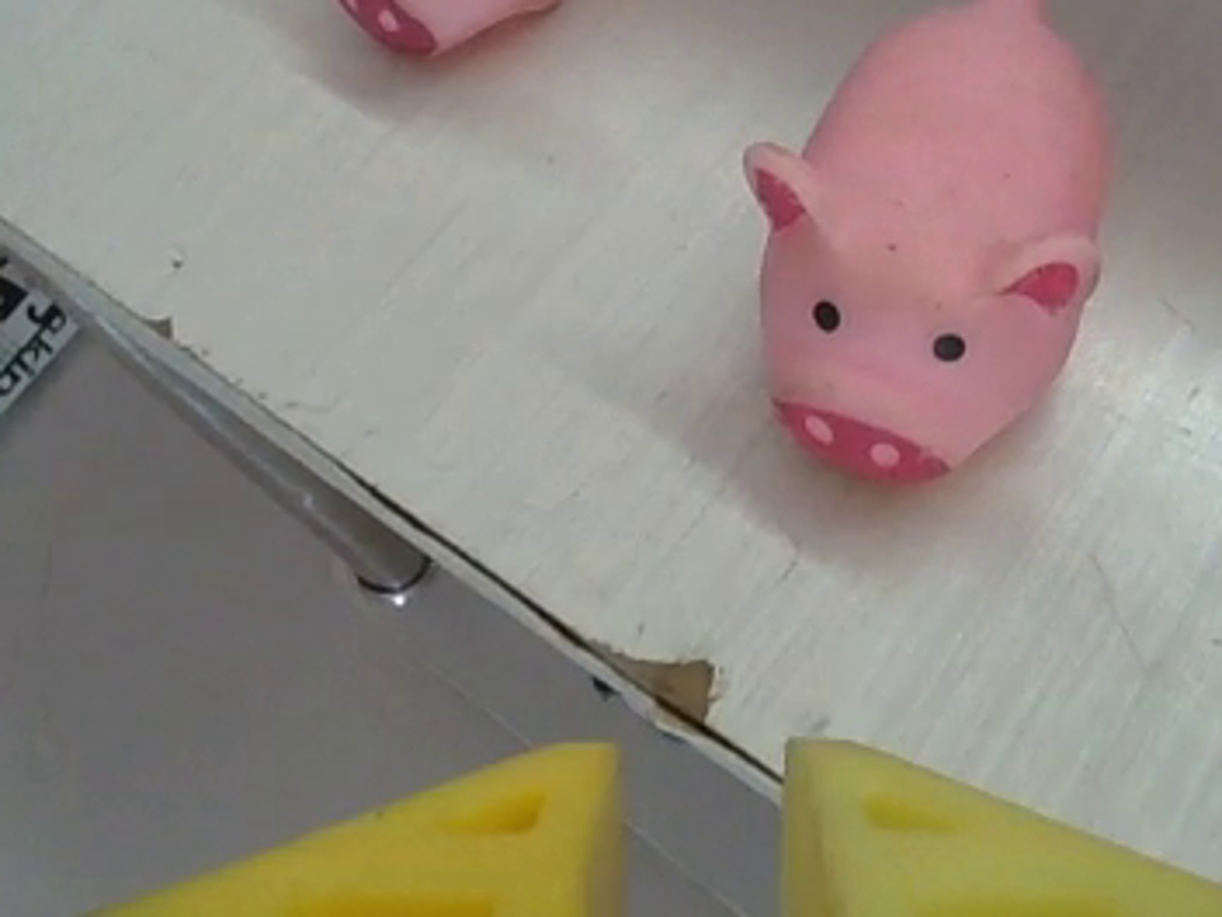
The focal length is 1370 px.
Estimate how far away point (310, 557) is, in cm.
52.0
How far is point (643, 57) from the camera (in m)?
0.169
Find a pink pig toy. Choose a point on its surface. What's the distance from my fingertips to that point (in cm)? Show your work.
Where the fingertips would meet: pixel (703, 807), depth ≈ 9.4 cm
Pink pig toy: pixel (935, 224), depth ≈ 12.1 cm
Ahead = object depth − fingertip depth = 12.1 − 9.4 = 2.7 cm
Right of the fingertips ≈ 2.1 cm
Down from the fingertips ≈ -4.2 cm
Distance = √(ahead² + right² + down²) = √(2.7² + 2.1² + (-4.2)²) = 5.4 cm
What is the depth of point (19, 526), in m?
0.542
